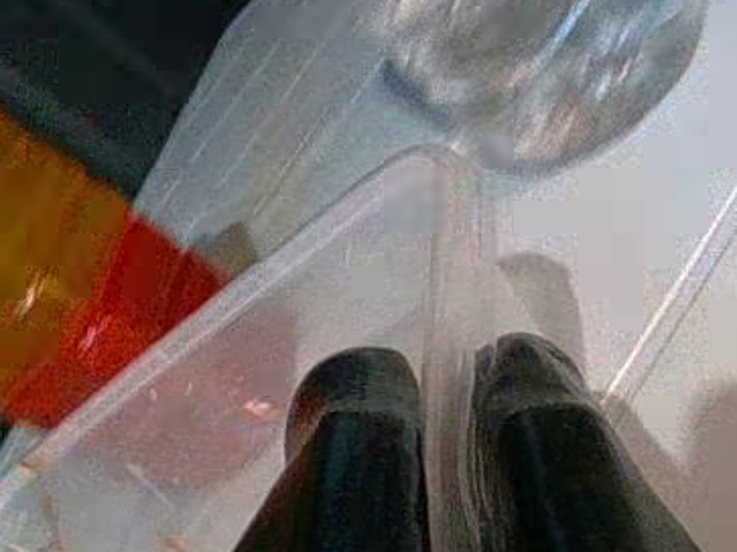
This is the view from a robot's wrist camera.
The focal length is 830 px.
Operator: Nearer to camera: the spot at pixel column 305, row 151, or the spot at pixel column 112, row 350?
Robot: The spot at pixel column 112, row 350
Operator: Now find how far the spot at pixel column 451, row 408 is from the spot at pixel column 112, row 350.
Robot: 13.0 cm
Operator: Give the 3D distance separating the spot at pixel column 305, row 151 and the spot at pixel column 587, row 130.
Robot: 19.1 cm
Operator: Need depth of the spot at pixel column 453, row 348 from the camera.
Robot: 10.5 cm
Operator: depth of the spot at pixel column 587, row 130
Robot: 17.9 cm
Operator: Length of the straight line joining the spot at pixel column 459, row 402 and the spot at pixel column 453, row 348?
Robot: 1.1 cm
